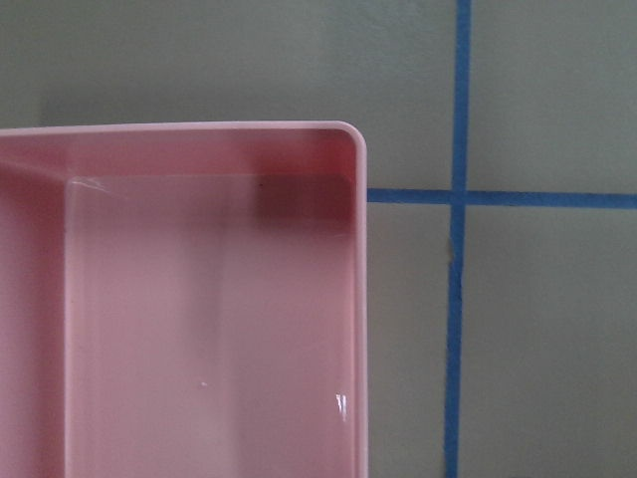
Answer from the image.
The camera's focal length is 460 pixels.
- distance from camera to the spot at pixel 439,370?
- 328 mm
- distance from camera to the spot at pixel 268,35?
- 344 mm
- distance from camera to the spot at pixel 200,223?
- 345 mm
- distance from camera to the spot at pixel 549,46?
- 322 mm
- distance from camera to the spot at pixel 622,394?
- 314 mm
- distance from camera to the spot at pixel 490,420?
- 323 mm
